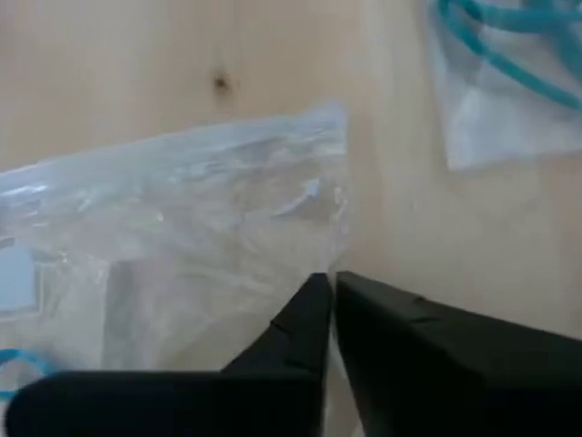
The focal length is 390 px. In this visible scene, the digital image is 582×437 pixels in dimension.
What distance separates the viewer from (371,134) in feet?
0.373

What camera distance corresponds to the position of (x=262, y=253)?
0.373ft

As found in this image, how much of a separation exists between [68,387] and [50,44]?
15.2 cm

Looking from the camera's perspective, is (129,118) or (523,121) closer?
(523,121)

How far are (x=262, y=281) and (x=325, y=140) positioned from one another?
4.5 centimetres

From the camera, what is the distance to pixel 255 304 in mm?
113

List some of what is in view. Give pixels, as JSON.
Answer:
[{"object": "clear bag", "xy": [144, 254]}]

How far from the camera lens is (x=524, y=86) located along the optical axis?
0.108 m

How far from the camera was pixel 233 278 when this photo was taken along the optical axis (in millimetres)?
115

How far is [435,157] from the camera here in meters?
0.109

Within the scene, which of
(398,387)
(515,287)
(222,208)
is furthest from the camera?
(222,208)

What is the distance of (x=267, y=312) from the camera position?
112 mm

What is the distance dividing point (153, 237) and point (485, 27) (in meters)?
0.116

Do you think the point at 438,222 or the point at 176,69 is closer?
the point at 438,222

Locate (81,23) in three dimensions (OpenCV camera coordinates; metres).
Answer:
(-0.077, -0.072, 0.144)

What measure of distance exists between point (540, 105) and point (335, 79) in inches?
2.25

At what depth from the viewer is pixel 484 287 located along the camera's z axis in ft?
0.326

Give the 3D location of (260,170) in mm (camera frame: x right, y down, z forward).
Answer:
(-9, -14, 118)
